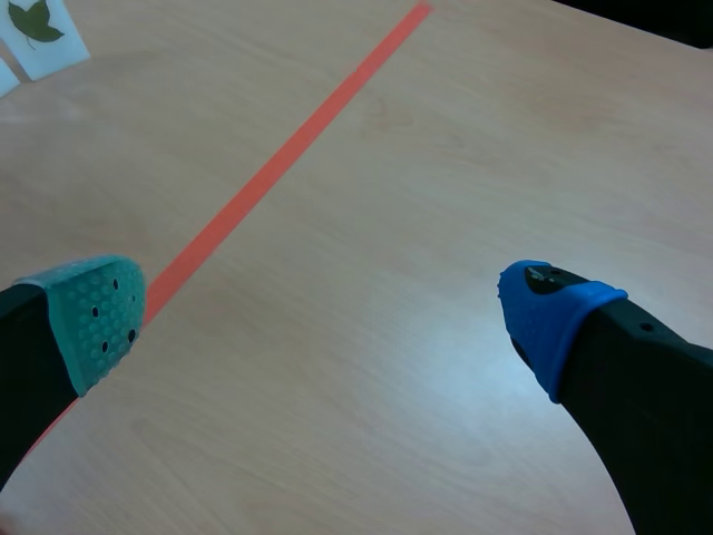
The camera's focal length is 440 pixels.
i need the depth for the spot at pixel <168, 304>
31.8 centimeters
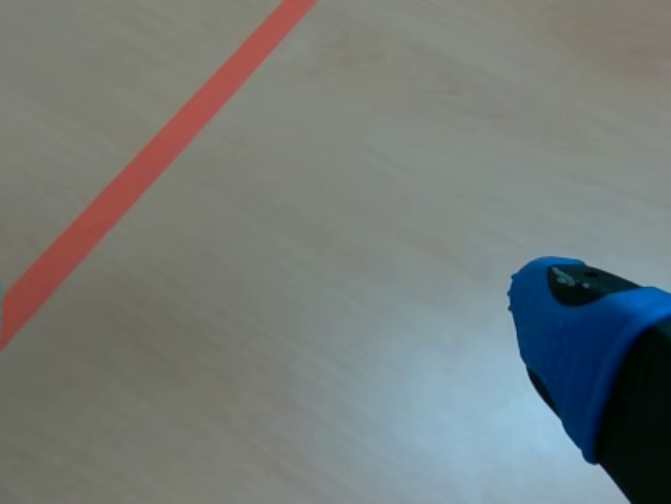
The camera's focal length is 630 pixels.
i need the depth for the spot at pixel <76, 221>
34.4 centimeters
